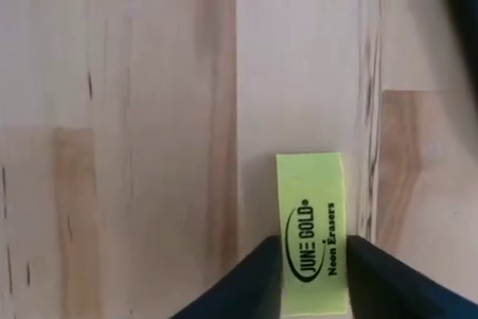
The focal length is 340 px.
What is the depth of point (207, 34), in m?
0.090
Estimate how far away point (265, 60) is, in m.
0.092
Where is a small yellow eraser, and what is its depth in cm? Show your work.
Pixel: (311, 176)
Edges: (309, 153), (316, 314)
Apparent size = √((316 − 309)² + (314 − 153)²) = 161 px
True size ≈ 4.3 cm
Distance from the camera = focal length × true size / apparent size = 340 × 4.3 / 161 = 9.1 cm
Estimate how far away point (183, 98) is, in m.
0.092
